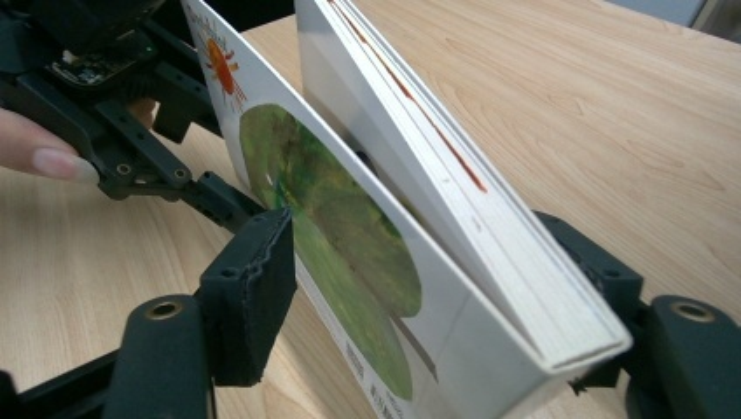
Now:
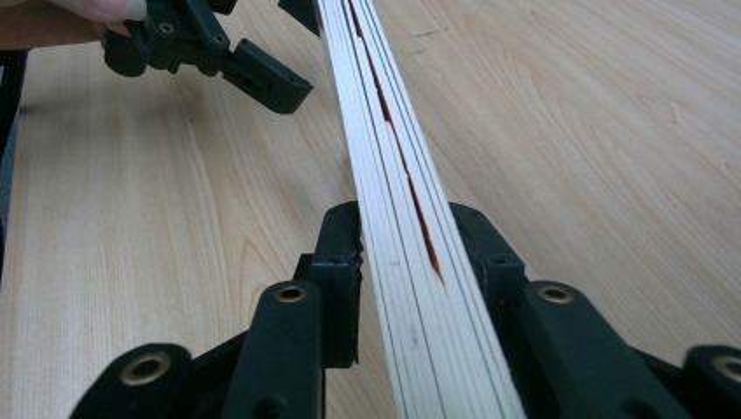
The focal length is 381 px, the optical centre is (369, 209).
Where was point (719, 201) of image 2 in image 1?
[628, 172]
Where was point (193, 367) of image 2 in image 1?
on the gripper
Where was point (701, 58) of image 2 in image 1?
[592, 60]
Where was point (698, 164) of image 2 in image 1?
[606, 145]
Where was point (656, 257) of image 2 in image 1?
[587, 227]
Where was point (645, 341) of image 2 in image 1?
hidden
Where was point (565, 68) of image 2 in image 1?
[483, 82]
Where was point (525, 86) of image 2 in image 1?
[451, 101]
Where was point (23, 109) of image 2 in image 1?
out of view
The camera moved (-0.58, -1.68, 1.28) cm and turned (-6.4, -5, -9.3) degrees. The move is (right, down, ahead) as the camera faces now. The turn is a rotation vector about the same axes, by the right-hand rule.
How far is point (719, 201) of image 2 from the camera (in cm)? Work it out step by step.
Same point in image 1: (628, 172)
Lens distortion: small
Corrected for the turn = (628, 172) rotated by (6.4, 5, 9.3) degrees = (690, 174)
Parallax in x = 690 - 719 = -29 px
Pixels from centre = 690 - 369 = 321 px
Depth = (focal length * move right - pixels from centre * move ahead) / parallax = (381 * (-0.58) - 321 * 1.28) / (-29) = (-220.98 - 410.88) / (-29) = -631.86 / (-29) = 21.8 cm
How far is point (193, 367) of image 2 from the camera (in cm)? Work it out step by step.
Same point in image 1: it moves with the camera, so can't triangulate
Depth by eye: about 5.9 cm
